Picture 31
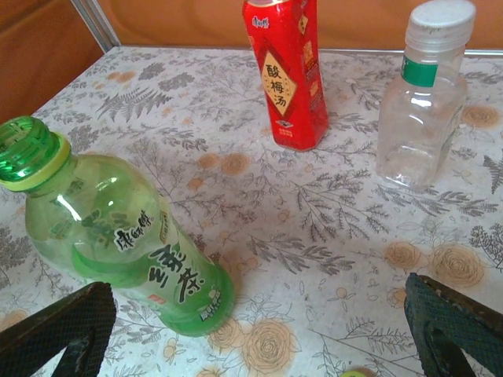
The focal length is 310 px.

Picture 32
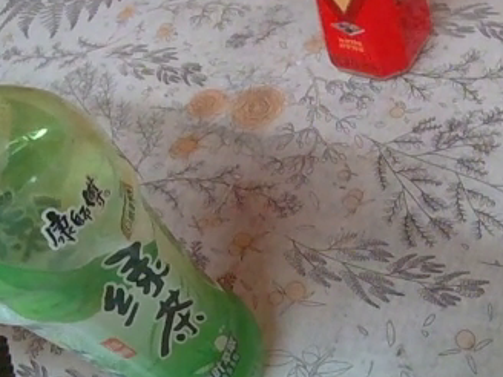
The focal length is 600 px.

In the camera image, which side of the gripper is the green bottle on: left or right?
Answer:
left
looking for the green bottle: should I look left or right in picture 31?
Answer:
left
